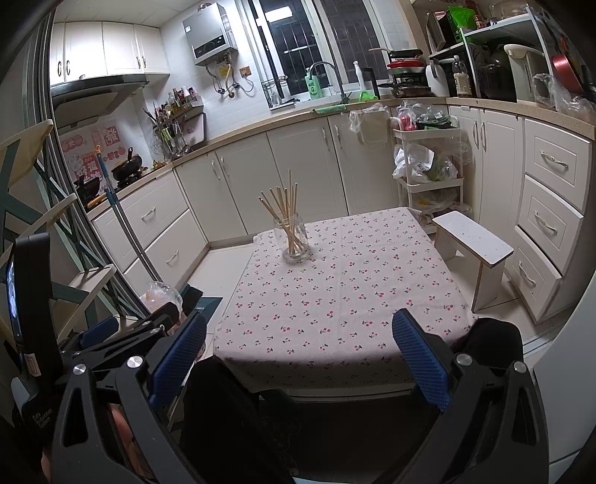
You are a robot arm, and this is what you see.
**How much distance separates the camera from the small white stool at (473, 242)?**
70.2 cm.

**How much distance separates the camera from the jar at (294, 238)?**
62.6 cm.

**How much distance separates the camera from the white trolley at (425, 167)?**
95.7 cm.

**How much distance separates the camera from the spot at (463, 190)?**
106.4 cm.

**How much distance separates the camera from the spot at (323, 418)?**
58.5 cm.

